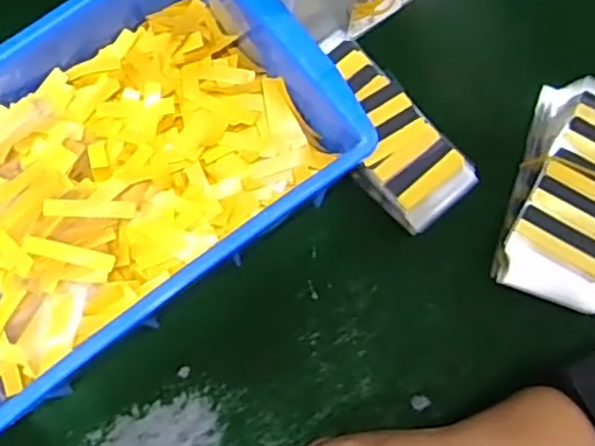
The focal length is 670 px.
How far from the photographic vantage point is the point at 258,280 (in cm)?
31.5

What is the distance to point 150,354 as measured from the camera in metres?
0.306

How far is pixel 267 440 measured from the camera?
0.300 meters

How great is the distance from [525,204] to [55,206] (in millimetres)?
207

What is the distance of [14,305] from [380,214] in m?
0.170

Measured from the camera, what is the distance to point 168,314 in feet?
1.013

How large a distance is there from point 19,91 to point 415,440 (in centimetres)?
22.3

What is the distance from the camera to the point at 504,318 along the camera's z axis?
31.4 cm

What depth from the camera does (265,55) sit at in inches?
12.12

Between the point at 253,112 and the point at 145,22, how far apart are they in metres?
0.072

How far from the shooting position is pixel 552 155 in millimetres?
312

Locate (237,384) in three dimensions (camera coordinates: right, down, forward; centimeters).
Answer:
(-2.8, 7.3, 30.7)

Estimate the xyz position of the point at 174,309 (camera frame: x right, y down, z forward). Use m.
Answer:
(-0.057, 0.040, 0.309)

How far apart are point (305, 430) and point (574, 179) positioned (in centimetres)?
16.5

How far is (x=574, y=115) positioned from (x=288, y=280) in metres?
0.154

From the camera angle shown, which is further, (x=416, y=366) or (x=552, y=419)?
(x=416, y=366)

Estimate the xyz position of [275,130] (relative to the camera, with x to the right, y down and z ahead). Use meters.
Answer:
(-0.010, -0.043, 0.301)

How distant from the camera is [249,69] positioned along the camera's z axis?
1.022 ft

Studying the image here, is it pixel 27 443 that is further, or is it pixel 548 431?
pixel 27 443

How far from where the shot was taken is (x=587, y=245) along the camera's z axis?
29.8 centimetres

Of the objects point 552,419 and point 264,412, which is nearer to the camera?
point 552,419
